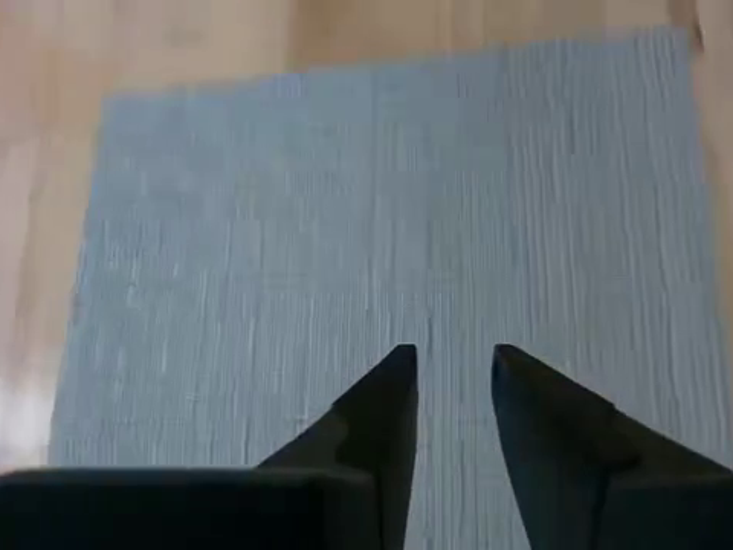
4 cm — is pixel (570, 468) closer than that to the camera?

no

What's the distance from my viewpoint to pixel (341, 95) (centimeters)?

31.3

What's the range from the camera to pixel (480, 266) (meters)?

0.264

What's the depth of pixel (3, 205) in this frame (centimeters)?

35.7

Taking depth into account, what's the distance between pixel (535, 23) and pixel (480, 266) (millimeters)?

157

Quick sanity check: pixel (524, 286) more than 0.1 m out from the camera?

yes

